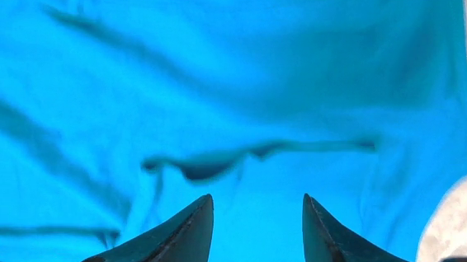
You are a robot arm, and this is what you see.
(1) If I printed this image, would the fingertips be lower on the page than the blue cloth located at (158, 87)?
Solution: yes
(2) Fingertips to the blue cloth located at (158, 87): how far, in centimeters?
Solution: roughly 8.7 centimetres
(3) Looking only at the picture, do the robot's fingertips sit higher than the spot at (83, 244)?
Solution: yes
